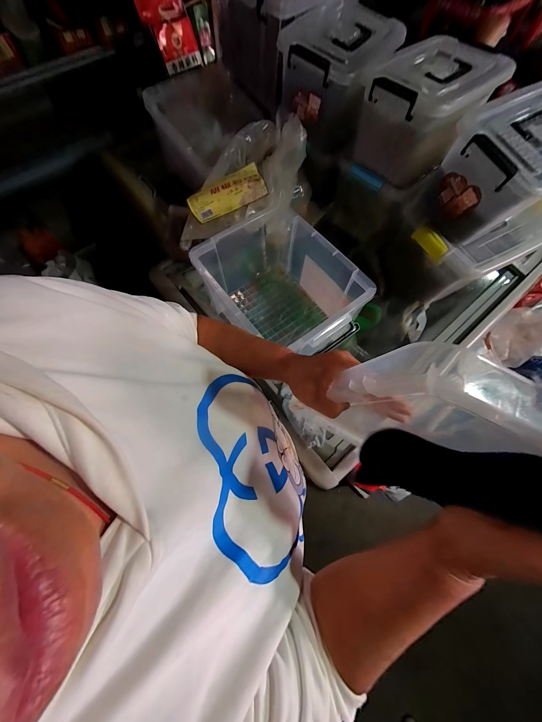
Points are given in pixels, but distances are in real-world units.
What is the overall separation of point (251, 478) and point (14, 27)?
194.8 centimetres

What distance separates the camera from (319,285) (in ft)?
2.172

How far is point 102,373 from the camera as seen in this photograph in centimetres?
19.0

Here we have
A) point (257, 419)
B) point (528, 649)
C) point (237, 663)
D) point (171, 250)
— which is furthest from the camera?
point (528, 649)

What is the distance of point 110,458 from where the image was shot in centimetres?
15.0

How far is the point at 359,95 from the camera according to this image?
0.554 metres

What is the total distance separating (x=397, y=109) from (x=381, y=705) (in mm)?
2410

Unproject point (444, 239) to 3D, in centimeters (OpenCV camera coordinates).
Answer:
(39.6, -27.8, 55.2)

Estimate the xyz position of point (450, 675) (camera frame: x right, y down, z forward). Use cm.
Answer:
(90.8, 159.5, 122.6)

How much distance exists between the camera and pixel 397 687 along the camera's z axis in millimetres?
1277

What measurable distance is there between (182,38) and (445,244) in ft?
4.365

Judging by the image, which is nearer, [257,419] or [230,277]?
[257,419]

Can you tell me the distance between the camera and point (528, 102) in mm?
453

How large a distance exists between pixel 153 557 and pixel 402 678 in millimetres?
2113

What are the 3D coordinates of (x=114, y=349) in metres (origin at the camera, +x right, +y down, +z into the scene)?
(-0.133, -0.010, 0.205)

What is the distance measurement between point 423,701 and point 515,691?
0.413 meters

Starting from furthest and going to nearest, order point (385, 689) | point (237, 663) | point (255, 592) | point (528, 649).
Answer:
point (385, 689), point (528, 649), point (255, 592), point (237, 663)

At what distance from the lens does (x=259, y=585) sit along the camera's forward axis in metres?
0.223

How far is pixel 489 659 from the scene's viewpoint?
1.203 metres

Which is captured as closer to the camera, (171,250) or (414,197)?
(414,197)

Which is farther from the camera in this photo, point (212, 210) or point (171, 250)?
point (171, 250)

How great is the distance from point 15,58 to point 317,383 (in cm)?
176.8

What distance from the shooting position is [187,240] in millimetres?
682
